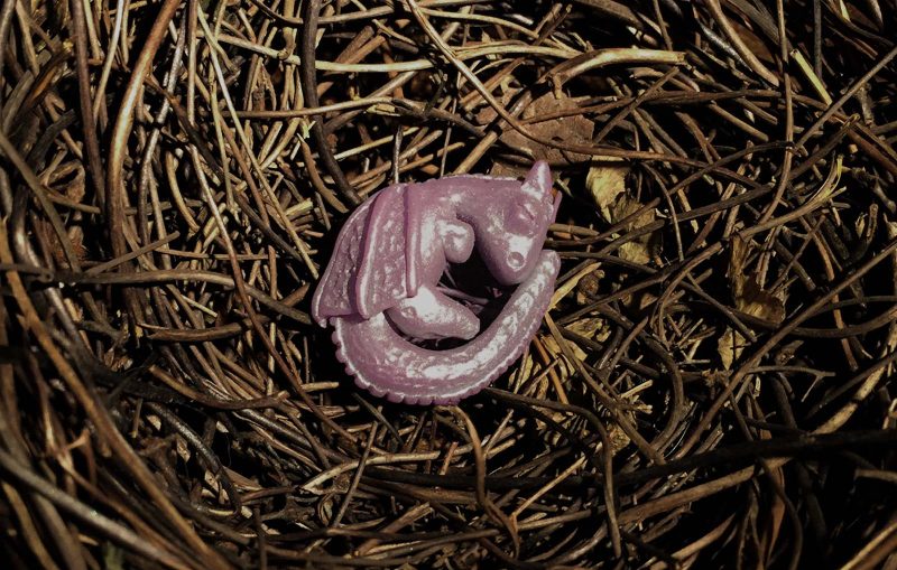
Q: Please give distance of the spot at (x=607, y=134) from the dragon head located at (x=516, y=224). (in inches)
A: 1.6 inches
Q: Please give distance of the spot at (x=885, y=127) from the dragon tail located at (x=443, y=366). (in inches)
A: 3.9 inches
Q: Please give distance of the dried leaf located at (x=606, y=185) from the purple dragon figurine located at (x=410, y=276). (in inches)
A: 1.8 inches
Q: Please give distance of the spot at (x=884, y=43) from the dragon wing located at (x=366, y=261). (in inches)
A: 4.3 inches
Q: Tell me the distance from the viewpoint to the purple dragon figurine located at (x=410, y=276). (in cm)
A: 18.9 centimetres
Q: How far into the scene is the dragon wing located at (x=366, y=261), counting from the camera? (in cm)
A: 18.9 centimetres
